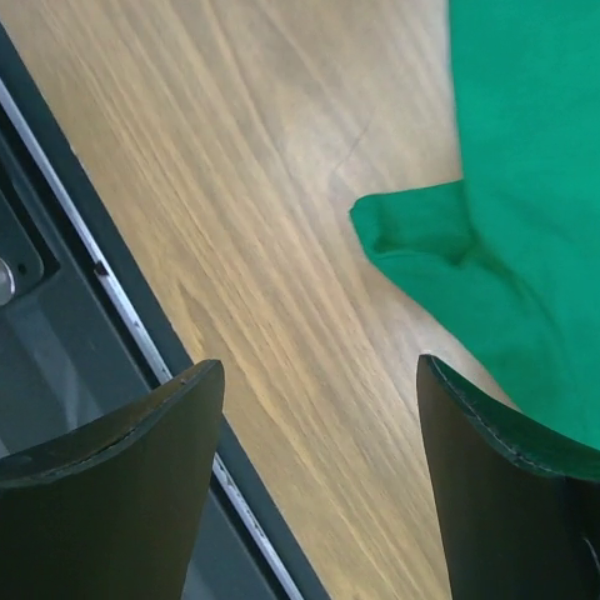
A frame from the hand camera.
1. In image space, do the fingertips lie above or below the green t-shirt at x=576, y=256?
In the photo, the fingertips are below the green t-shirt at x=576, y=256.
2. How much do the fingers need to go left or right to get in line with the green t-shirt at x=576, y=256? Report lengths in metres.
Roughly 0.096 m to the right for the green t-shirt at x=576, y=256.
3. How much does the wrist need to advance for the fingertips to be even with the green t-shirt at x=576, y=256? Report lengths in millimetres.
I'd say 50 mm.
